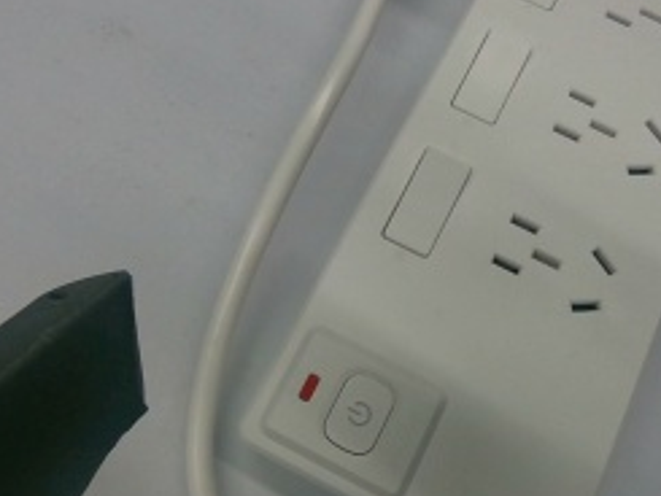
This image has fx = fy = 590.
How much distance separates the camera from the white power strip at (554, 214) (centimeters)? 15.5 cm
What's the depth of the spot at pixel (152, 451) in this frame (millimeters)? 164 mm
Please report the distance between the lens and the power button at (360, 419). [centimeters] 13.9 cm
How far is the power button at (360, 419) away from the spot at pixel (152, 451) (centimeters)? 6.3 cm
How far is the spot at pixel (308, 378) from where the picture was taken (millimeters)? 142 mm
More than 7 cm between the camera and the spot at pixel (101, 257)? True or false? true
